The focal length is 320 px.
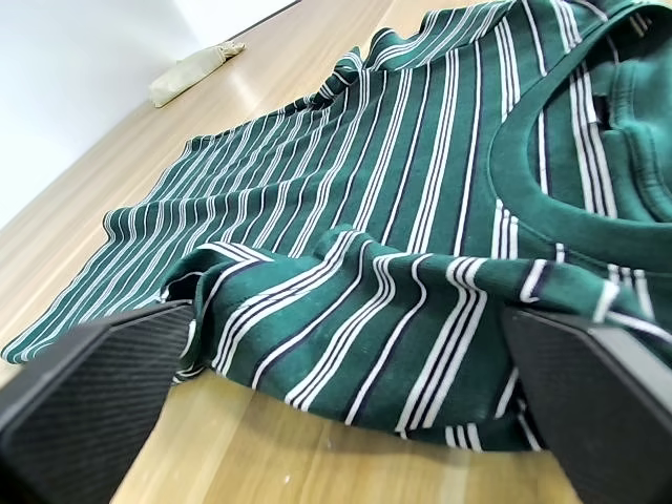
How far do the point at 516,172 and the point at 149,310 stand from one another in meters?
0.160

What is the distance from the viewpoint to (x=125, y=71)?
2.392ft

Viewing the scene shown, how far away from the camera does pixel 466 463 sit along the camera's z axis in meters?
0.101

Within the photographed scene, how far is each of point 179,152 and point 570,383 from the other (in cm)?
48.7

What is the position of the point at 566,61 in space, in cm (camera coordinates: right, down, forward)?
(12.8, -12.1, 17.9)

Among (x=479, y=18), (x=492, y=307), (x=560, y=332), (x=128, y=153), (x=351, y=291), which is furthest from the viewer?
(x=128, y=153)

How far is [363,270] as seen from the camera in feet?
0.461

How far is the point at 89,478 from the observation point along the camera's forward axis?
55 mm

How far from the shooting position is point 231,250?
0.511ft

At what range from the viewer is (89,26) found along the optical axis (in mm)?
661

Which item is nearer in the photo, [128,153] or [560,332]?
[560,332]

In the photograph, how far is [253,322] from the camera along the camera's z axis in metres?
0.131

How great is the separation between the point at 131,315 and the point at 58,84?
854 mm

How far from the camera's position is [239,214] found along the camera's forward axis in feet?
0.796

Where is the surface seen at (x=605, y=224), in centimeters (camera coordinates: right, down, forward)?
(9.6, -1.8, 11.5)

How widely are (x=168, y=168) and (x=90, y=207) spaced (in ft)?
0.449

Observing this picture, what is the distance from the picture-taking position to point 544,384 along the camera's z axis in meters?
0.070

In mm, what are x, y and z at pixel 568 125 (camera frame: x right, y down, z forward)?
(112, -73, 156)

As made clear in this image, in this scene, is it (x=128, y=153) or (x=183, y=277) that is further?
(x=128, y=153)

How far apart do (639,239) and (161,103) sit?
31.64 inches

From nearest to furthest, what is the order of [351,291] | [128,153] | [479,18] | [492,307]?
[492,307] < [351,291] < [479,18] < [128,153]

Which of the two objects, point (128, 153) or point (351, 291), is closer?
point (351, 291)

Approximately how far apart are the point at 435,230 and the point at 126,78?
901mm
